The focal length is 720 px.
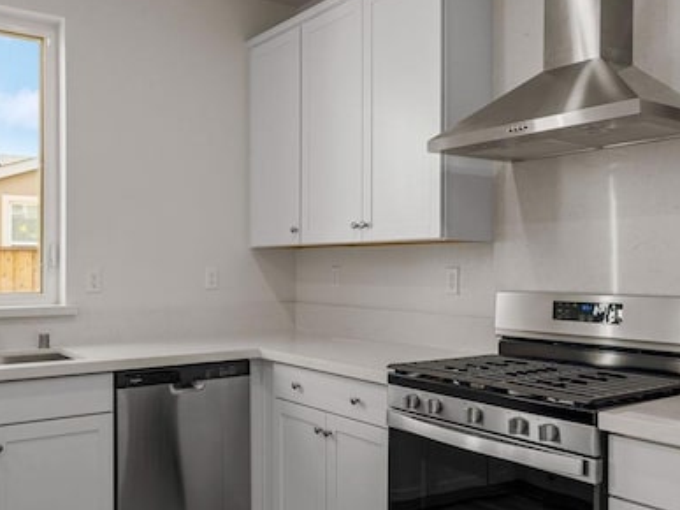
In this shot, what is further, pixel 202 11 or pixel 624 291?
pixel 202 11

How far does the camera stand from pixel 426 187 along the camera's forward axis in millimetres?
2617

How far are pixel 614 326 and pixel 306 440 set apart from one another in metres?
1.16

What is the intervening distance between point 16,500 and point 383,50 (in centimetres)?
211

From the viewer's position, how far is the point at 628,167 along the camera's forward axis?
2341 millimetres

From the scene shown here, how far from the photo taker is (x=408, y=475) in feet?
7.09

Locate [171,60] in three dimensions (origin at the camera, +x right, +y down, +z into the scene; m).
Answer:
(-0.81, -0.93, 3.40)

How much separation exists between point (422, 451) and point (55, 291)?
185cm

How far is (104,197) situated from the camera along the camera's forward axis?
10.5ft

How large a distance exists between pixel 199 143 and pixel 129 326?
3.13ft

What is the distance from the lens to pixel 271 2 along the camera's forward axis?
376cm

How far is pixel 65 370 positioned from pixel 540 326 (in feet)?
5.42

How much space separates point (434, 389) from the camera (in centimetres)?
207

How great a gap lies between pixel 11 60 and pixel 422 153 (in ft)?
6.14

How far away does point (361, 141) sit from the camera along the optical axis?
2895mm

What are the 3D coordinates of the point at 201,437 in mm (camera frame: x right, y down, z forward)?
(-547, 716, 2774)

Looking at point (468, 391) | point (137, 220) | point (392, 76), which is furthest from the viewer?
point (137, 220)

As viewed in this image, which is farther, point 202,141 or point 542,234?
point 202,141

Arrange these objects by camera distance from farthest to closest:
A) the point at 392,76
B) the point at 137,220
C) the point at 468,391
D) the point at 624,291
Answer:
the point at 137,220
the point at 392,76
the point at 624,291
the point at 468,391

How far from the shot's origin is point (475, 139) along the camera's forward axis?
2.24 m

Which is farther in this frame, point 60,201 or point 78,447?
point 60,201

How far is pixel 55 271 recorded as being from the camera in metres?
3.11

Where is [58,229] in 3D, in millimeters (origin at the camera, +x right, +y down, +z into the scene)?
(-1253, -113, 3115)
